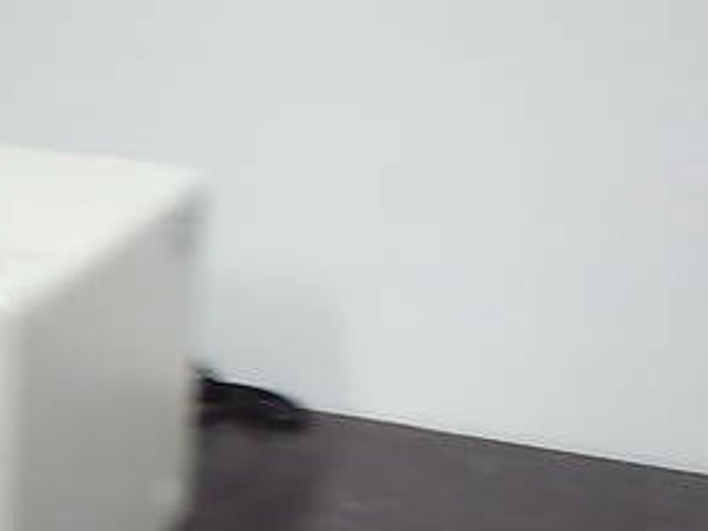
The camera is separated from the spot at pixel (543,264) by 73.1 cm.
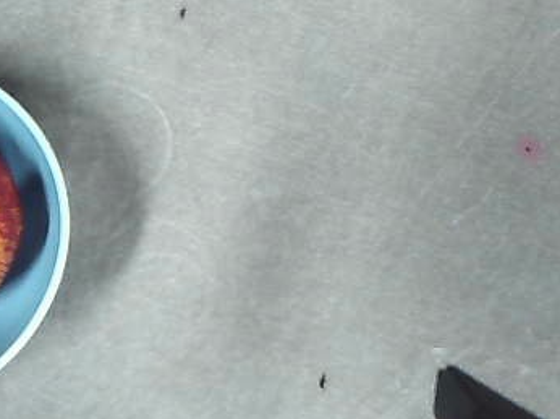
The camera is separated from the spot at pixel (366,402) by 29.5 cm.
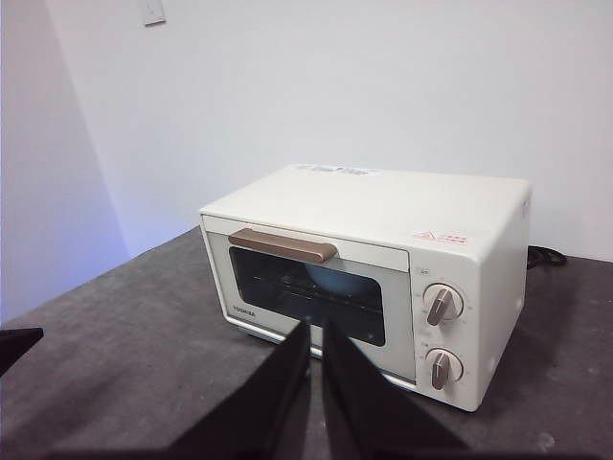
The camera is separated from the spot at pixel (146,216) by 129.2 cm.
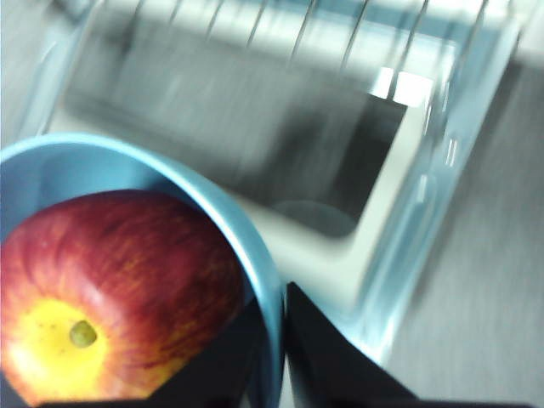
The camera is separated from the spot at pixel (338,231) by 23.2 cm.
